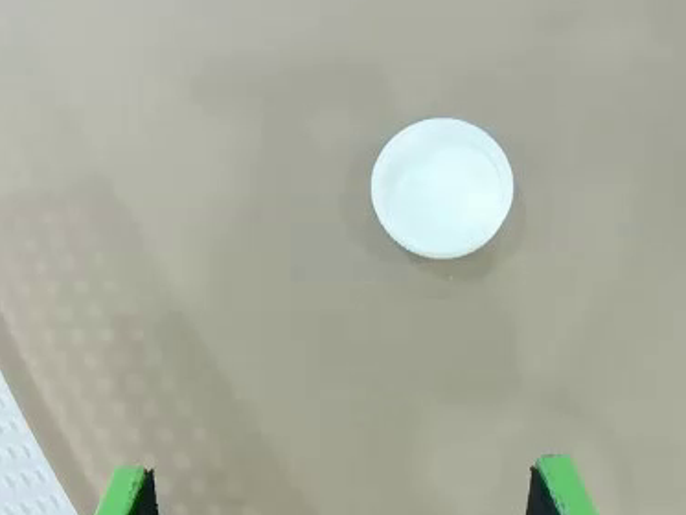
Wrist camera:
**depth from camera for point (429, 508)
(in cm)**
23.9 cm.

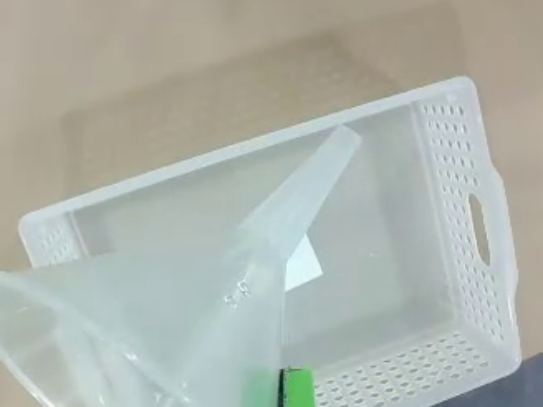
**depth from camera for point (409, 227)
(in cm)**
44.6 cm.

